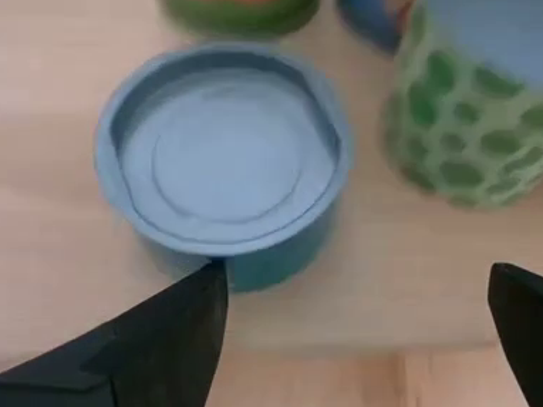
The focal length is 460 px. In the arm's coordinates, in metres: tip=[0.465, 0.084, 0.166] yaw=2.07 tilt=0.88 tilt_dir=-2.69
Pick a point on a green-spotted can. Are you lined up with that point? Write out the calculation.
Green-spotted can: pixel (512, 84)
Going straight down, the gripper lands at: (351, 314)
Offset right in the image ≈ 0.032 m
Offset up in the image ≈ 0.038 m
Image right, in the arm's axes = (cos(yaw), sin(yaw)) = (cos(2.07), sin(2.07)) = (-0.479, 0.878)
Image up, in the arm's axes = (-sin(yaw), cos(yaw)) = (-0.878, -0.479)
Move = offset right * image right + offset up * image up = 0.032 * (-0.479, 0.878) + 0.038 * (-0.878, -0.479) = (-0.049, 0.010) m
Target = tip + move = (0.465, 0.084) + (-0.049, 0.010) = (0.416, 0.094) m
Length of the move = sqrt((-0.049)^2 + 0.010^2) = 0.050 m
Lined up (within 0.02 m)? 0.050 >= 0.02, so no
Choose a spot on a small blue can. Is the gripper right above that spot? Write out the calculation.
Small blue can: pixel (221, 162)
Going straight down, the gripper lands at: (351, 314)
Offset right in the image ≈ -0.036 m
Offset up in the image ≈ 0.025 m
Image right, in the arm's axes = (cos(yaw), sin(yaw)) = (cos(2.07), sin(2.07)) = (-0.479, 0.878)
Image up, in the arm's axes = (-sin(yaw), cos(yaw)) = (-0.878, -0.479)
Move = offset right * image right + offset up * image up = -0.036 * (-0.479, 0.878) + 0.025 * (-0.878, -0.479) = (-0.005, -0.044) m
Target = tip + move = (0.465, 0.084) + (-0.005, -0.044) = (0.460, 0.040) m
Length of the move = sqrt((-0.005)^2 + (-0.044)^2) = 0.044 m
Lined up (within 0.02 m)? 0.044 >= 0.02, so no
